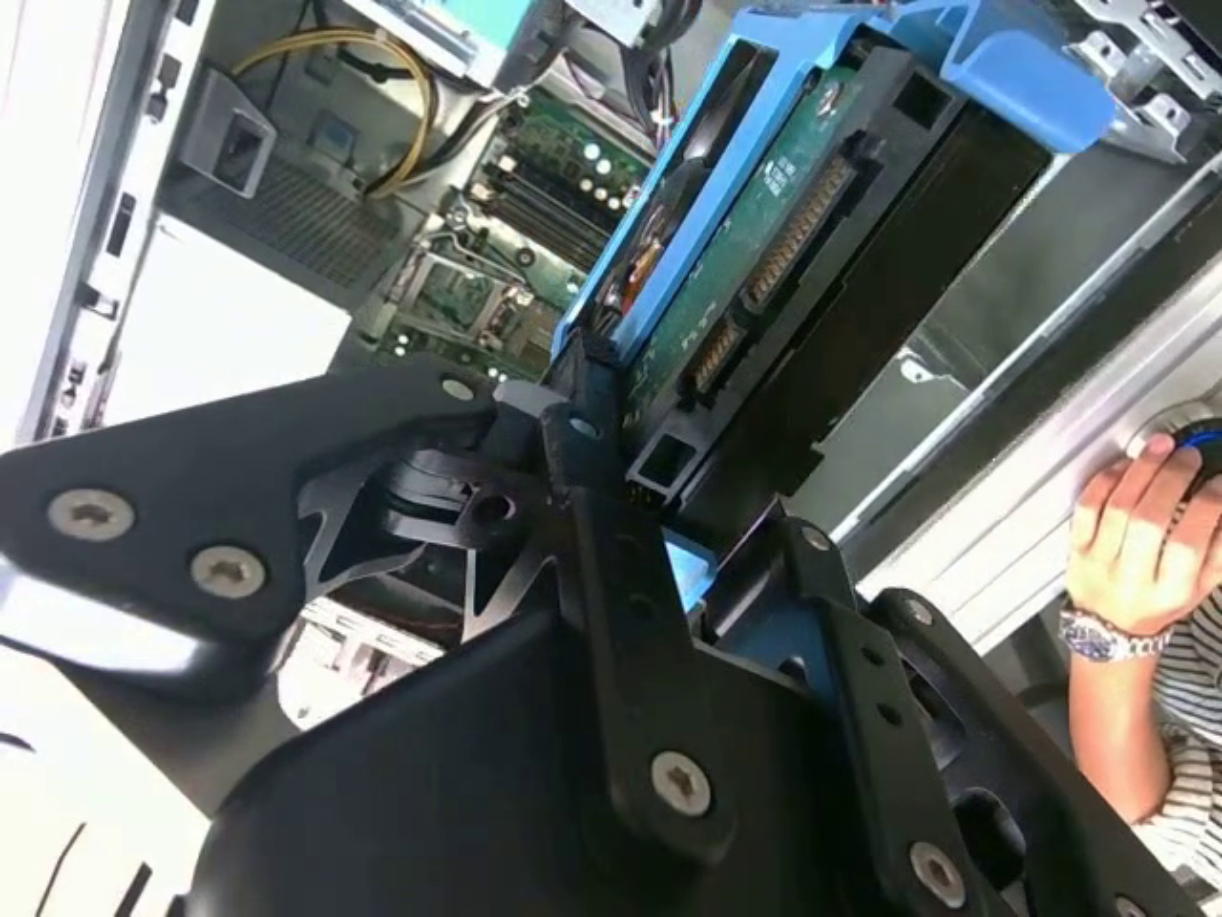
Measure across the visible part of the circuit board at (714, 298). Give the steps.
True size ~ 6.0 cm
Opposite edges: (630, 426), (857, 84)
Size in the image = sqrt((857 - 630)**2 + (426 - 84)**2) = 410 px
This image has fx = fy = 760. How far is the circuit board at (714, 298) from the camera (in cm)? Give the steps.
Depth = focal length * true size / size in the image = 760 * 6.0 / 410 = 11.1 cm
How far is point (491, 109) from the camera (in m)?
0.390
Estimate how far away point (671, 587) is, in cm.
8.7
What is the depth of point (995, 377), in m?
0.308
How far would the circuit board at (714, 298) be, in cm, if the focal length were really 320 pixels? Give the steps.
Depth = focal length * true size / size in the image = 320 * 6.0 / 410 = 4.7 cm
